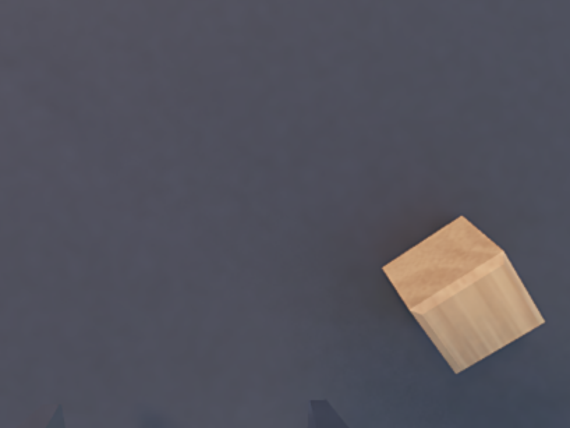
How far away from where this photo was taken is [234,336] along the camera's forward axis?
0.386ft

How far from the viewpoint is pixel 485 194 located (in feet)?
0.369

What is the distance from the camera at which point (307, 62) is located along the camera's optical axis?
0.319 feet

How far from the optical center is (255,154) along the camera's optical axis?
102 mm

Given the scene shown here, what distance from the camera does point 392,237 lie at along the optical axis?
11.3 centimetres

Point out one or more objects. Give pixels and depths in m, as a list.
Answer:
- block [463,293]: 0.097 m

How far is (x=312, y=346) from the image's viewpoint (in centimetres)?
12.1

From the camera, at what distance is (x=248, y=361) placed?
0.396ft

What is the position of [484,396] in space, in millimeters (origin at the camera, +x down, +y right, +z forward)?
(47, 51, 134)

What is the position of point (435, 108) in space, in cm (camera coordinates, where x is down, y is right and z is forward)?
(-2.0, 2.9, 10.4)

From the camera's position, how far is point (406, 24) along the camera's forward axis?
0.319ft
